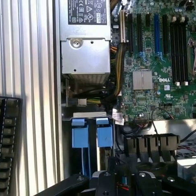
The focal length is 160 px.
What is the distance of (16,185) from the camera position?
362 mm

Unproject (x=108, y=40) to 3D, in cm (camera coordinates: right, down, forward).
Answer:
(1.4, -7.5, 21.1)

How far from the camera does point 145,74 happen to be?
13.66 inches

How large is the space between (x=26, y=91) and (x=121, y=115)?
223 mm

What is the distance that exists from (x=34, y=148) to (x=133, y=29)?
1.149 ft

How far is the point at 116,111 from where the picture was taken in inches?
11.72

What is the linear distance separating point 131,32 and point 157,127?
0.736 ft

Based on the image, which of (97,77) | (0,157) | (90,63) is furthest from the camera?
(0,157)

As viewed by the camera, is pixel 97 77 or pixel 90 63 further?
pixel 97 77

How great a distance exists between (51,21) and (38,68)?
0.114m

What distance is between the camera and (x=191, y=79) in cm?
35.9

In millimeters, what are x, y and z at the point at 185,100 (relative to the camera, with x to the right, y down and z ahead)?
(201, 6, 357)

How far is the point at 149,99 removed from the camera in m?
0.354

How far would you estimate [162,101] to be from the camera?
1.165 feet

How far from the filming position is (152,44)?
36.0cm

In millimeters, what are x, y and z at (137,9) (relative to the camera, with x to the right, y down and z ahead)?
(90, -202, 361)

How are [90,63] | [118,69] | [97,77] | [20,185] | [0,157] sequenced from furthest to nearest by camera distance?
[20,185]
[0,157]
[118,69]
[97,77]
[90,63]

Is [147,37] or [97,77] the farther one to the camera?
[147,37]

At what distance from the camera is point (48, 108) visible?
37.2cm

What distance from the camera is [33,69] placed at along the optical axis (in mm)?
374

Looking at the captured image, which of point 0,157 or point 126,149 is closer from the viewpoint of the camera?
point 126,149

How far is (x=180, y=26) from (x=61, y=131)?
350 mm

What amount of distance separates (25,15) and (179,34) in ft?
1.166
